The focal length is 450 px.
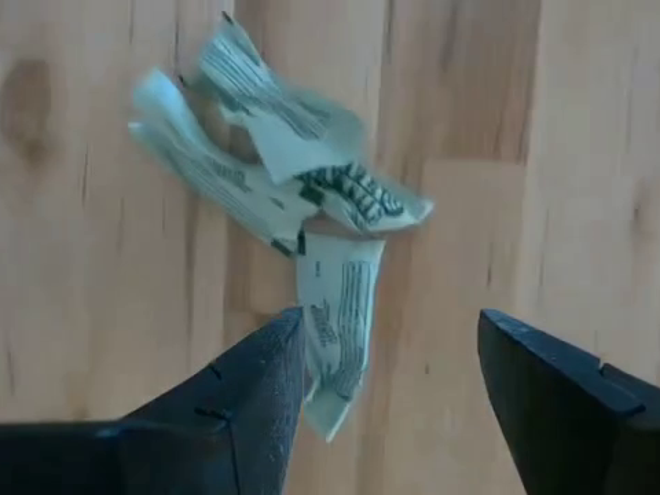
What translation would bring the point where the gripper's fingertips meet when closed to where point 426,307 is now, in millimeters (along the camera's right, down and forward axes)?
(14, -1, 25)

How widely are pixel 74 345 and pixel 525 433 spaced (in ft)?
0.45

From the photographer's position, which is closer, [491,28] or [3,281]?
[491,28]

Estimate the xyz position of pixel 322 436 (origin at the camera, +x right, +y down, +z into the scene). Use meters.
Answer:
(-0.002, 0.060, 0.141)

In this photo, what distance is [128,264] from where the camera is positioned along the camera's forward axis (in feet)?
0.47

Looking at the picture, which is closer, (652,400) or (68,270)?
(652,400)

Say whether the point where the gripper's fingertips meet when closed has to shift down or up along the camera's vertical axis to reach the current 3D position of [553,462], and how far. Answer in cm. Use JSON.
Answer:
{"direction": "down", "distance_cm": 1.7}

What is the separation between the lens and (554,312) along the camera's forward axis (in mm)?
130

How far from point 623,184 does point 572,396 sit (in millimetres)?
86

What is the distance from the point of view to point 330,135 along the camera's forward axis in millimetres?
117

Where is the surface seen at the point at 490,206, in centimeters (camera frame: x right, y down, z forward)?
(4.7, -1.2, 12.9)

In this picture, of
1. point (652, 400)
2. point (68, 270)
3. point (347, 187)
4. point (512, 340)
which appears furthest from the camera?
point (68, 270)

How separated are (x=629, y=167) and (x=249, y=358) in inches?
4.63

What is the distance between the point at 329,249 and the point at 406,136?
0.04m

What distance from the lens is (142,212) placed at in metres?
0.14

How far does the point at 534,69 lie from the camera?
12.4cm

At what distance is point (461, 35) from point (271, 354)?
0.10 metres

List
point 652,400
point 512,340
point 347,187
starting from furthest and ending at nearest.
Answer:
point 347,187 → point 512,340 → point 652,400

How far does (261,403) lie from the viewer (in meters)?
0.07

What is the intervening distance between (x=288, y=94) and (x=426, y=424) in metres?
0.11

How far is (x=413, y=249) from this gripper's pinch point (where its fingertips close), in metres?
0.03

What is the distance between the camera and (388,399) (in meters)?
0.14

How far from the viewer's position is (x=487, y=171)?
128 millimetres

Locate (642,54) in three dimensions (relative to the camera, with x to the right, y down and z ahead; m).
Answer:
(0.088, -0.055, 0.121)

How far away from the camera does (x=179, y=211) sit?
140mm

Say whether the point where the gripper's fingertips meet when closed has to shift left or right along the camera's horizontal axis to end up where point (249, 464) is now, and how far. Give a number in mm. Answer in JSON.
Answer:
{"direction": "left", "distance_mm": 28}
